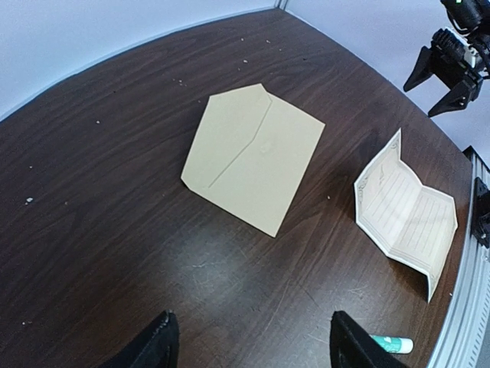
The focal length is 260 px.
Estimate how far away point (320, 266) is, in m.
0.284
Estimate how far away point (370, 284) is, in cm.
28.8
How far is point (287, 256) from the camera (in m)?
0.280
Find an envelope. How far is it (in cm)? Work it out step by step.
Position in the image: (254, 145)
Opposite edges: (197, 129), (302, 176)
Size in the image = √((302 - 197)² + (176 - 129)²) = 115 px
Real size ≈ 14.9 cm
Distance from the camera = focal length · real size / size in the image = 260 · 14.9 / 115 = 33.7 cm
